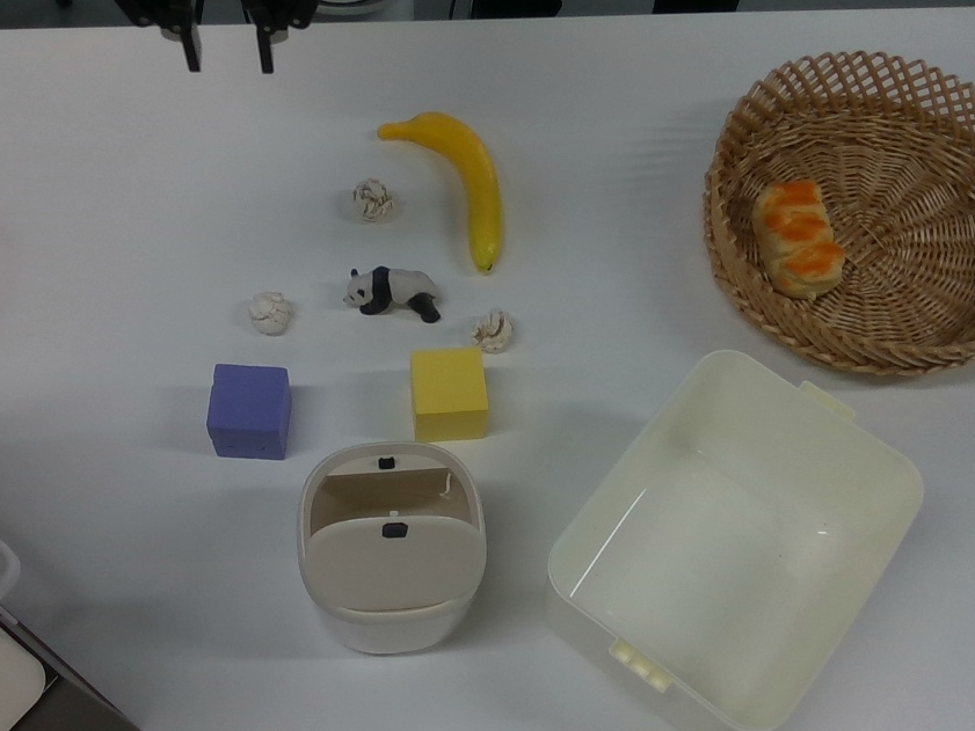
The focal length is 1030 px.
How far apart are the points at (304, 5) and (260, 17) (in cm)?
2.9
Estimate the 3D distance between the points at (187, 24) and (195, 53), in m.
0.024
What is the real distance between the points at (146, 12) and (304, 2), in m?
0.093
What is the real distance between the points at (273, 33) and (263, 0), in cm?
2.8
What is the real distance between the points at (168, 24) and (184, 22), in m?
0.010
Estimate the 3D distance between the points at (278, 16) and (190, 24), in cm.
6.1
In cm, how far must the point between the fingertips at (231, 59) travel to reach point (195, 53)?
2.4
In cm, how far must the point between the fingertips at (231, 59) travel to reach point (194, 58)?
2.4
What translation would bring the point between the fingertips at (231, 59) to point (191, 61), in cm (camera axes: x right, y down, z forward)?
-2.2, 0.6, -1.5
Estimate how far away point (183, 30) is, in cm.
62.5
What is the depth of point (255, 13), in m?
0.608
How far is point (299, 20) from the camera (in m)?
0.613
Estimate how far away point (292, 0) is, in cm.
61.5
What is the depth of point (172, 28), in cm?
61.6
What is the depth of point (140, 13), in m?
0.605
